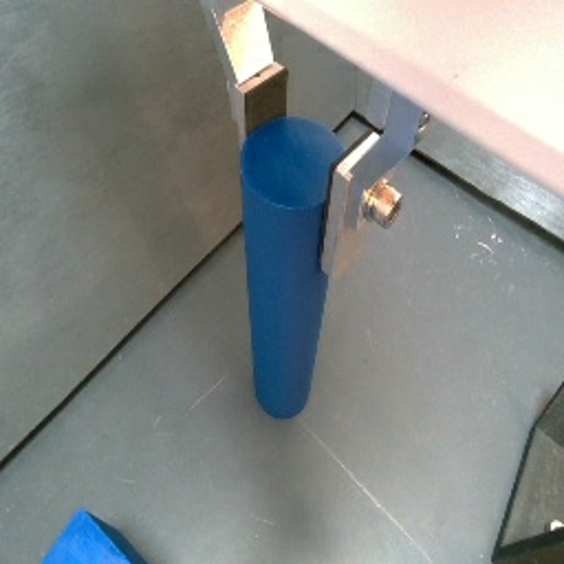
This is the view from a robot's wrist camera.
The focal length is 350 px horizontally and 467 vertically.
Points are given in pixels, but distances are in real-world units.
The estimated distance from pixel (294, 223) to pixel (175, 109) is 186 mm.
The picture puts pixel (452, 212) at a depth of 333 mm.
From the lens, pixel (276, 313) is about 170 mm away.
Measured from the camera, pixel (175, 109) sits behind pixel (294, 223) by 141 mm.
